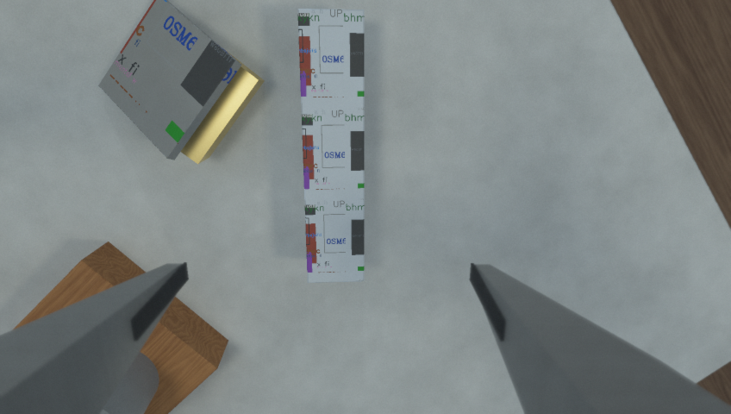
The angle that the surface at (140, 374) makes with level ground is 90 deg.
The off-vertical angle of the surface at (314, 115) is 90 deg.
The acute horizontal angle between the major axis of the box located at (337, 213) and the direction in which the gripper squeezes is 90 deg.
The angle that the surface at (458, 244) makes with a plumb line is 90 deg.
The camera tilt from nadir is 16 deg.
